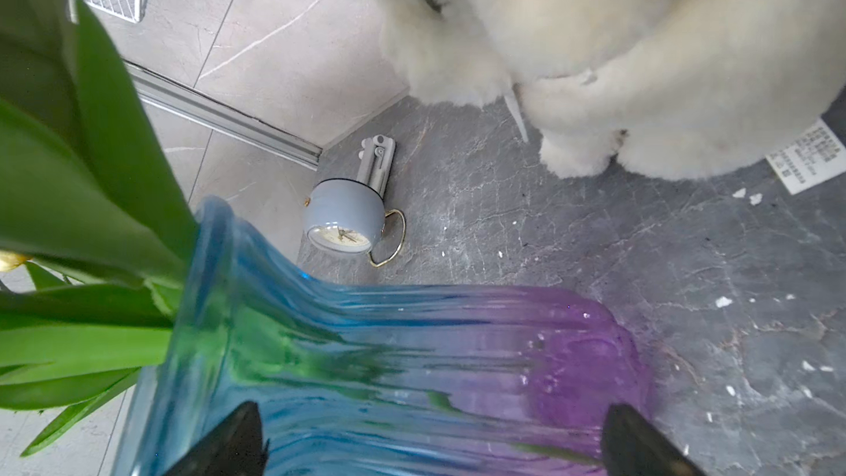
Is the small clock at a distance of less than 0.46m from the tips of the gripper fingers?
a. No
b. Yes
b
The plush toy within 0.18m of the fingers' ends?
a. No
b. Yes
b
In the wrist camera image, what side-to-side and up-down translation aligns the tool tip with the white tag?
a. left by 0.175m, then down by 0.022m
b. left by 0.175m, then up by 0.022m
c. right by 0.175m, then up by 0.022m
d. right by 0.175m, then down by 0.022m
c
